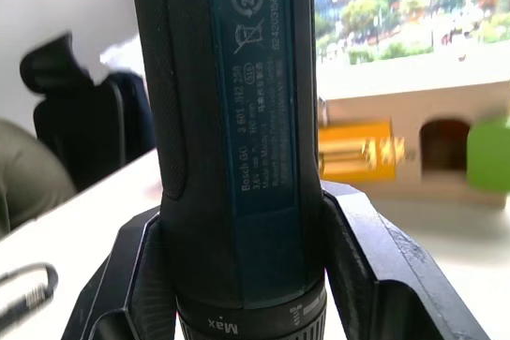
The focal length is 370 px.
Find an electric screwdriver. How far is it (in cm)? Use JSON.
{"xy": [226, 29], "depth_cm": 6.2}
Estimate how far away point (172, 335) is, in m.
0.081
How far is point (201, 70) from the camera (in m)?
0.064
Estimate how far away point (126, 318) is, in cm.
6.1
